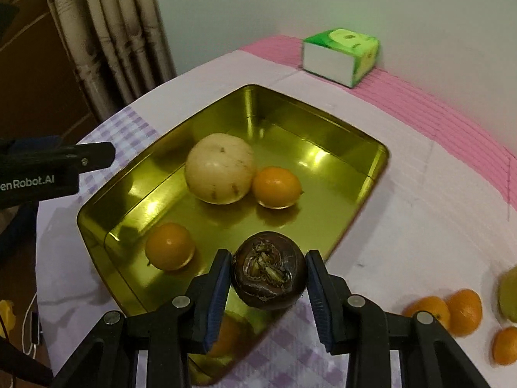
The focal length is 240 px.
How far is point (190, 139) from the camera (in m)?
0.236
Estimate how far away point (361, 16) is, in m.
0.332
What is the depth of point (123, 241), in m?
0.199
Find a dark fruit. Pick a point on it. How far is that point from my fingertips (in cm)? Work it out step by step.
Where the fingertips would meet: at (268, 260), depth ≈ 12.9 cm
Dark fruit: at (267, 275), depth ≈ 10.2 cm
Ahead = object depth - fingertip depth = 10.2 - 12.9 = -2.7 cm
Right of the fingertips ≈ -0.1 cm
Down from the fingertips ≈ 0.0 cm
Straight-line distance = sqrt(ahead^2 + right^2 + down^2) = sqrt((-2.7)^2 + (-0.1)^2 + 0.0^2) = 2.7 cm
